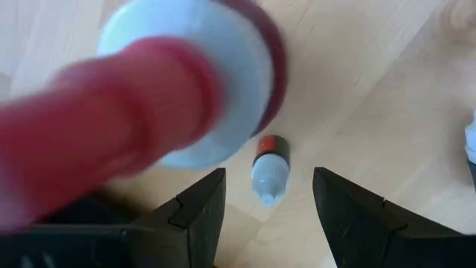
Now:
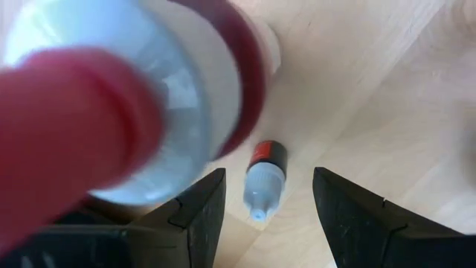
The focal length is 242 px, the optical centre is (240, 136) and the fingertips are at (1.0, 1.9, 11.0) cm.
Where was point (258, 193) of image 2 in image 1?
[265, 181]
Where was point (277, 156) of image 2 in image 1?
[281, 149]
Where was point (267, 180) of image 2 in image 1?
[273, 169]
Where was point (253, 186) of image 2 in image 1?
[261, 175]
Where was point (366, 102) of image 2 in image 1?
[362, 101]
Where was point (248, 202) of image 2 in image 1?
[256, 189]
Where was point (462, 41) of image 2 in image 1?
[450, 46]
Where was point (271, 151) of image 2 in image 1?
[276, 144]
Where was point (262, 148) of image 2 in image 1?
[267, 142]
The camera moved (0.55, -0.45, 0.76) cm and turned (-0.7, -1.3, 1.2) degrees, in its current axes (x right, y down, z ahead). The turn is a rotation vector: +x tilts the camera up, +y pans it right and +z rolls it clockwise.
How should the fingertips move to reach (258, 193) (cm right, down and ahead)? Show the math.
Same point in image 1: (265, 181)
Lens distortion: small
Corrected for the turn = (265, 181) rotated by (0.7, 1.3, -1.2) degrees = (271, 177)
Disparity in y = 177 − 193 = -16 px
Pixels from centre = 177 − 136 = 41 px
Depth = (focal length × move down − pixels from centre × move ahead) / disparity = (242 × (-0.45) − 41 × 0.76) / (-16) = (-108.9 − 31.16) / (-16) = -140.06 / (-16) = 8.8 cm
Right of the camera = (x − centre x) × depth / focal length = (258 − 240) × 8.8 / 242 = 0.7 cm
Down from the camera = (y − centre y) × depth / focal length = (193 − 136) × 8.8 / 242 = 2.1 cm
From the fingertips = (right, down, depth) − fingertips = (0.7, 2.1, 8.8) − (1.0, 1.9, 11.0) = (-0.3, 0.2, -2.2) cm
Between the fingers? yes
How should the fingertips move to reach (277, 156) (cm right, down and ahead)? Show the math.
Same point in image 1: (281, 149)
Lens distortion: small
Corrected for the turn = (281, 149) rotated by (0.7, 1.3, -1.2) degrees = (287, 145)
Disparity in y = 145 − 156 = -11 px
Pixels from centre = 145 − 136 = 9 px
Depth = (focal length × move down − pixels from centre × move ahead) / disparity = (242 × (-0.45) − 9 × 0.76) / (-11) = (-108.9 − 6.84) / (-11) = -115.74 / (-11) = 10.5 cm
Right of the camera = (x − centre x) × depth / focal length = (277 − 240) × 10.5 / 242 = 1.6 cm
Down from the camera = (y − centre y) × depth / focal length = (156 − 136) × 10.5 / 242 = 0.9 cm
From the fingertips = (right, down, depth) − fingertips = (1.6, 0.9, 10.5) − (1.0, 1.9, 11.0) = (0.6, -1.0, -0.5) cm
Between the fingers? maybe
